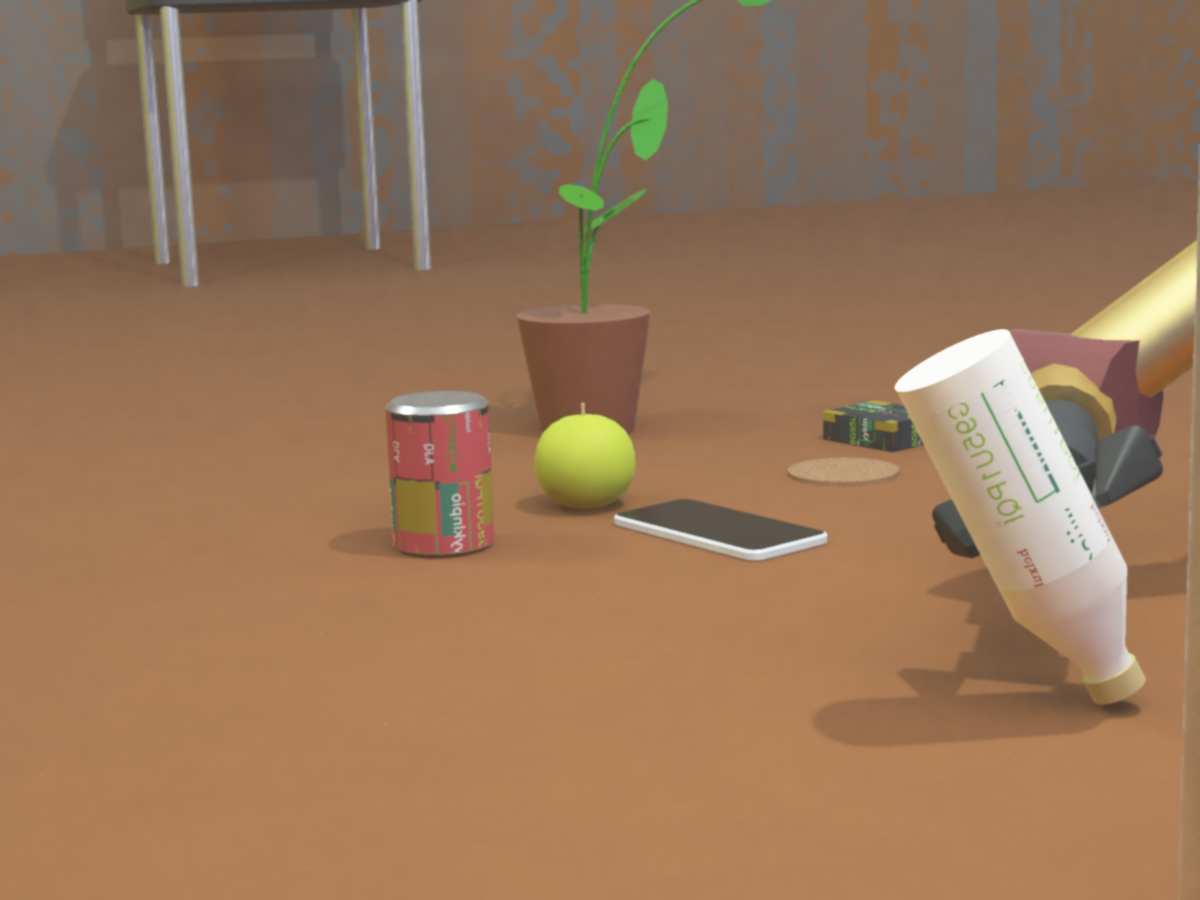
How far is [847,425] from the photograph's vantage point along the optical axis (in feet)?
5.696

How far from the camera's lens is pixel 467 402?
1.393 meters

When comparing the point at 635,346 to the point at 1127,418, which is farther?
the point at 635,346

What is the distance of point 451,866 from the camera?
874 mm

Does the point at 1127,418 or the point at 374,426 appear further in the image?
the point at 374,426

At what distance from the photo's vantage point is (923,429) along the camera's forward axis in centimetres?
100.7

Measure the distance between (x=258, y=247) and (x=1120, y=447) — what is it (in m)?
2.823

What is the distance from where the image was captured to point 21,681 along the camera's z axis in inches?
45.51

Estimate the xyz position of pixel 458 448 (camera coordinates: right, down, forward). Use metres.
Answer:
(-0.100, -0.001, 1.384)

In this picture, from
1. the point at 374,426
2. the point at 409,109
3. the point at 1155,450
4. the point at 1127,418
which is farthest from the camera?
the point at 409,109

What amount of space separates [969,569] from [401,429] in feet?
1.336

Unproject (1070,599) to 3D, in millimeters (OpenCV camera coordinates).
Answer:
(241, 77, 1003)

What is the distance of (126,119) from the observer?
12.200 feet

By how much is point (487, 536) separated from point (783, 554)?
214 millimetres

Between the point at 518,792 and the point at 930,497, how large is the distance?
2.167ft

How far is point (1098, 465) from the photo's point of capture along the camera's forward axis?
3.403ft

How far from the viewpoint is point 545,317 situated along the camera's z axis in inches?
70.66
